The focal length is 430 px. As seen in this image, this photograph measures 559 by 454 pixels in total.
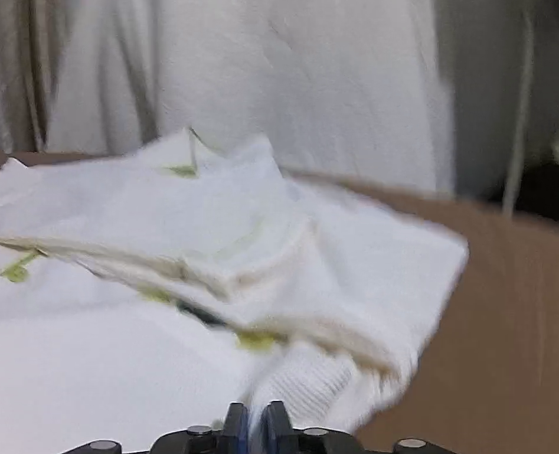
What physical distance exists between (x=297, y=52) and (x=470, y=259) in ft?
1.560

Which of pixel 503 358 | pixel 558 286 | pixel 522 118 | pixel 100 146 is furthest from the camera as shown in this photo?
pixel 100 146

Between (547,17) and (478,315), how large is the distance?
55.5 centimetres

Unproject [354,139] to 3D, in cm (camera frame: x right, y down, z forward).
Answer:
(12.1, -14.5, 69.7)

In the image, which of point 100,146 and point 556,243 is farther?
point 100,146

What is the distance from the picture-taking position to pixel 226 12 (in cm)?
70.2

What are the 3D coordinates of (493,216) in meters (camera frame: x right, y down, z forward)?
(0.241, -0.020, 0.457)

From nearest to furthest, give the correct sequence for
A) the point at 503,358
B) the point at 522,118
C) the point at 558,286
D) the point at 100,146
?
the point at 503,358 < the point at 558,286 < the point at 522,118 < the point at 100,146

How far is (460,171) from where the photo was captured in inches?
31.33

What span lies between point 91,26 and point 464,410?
98.4cm

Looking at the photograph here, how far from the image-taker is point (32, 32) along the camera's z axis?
112.2 cm

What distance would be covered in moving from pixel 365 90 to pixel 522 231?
353 millimetres

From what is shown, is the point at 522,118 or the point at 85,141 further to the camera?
the point at 85,141

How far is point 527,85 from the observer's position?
0.648 meters

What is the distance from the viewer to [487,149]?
76.3 cm

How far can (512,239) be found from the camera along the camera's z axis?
16.20 inches

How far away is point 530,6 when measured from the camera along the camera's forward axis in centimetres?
55.1

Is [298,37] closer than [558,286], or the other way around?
[558,286]

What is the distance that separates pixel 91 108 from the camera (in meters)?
0.892

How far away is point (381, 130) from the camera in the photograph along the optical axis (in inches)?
27.02

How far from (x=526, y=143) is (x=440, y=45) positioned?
232mm

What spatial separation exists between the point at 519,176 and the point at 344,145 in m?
0.350

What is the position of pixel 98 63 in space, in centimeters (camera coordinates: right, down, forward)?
(-38.4, -37.5, 86.1)
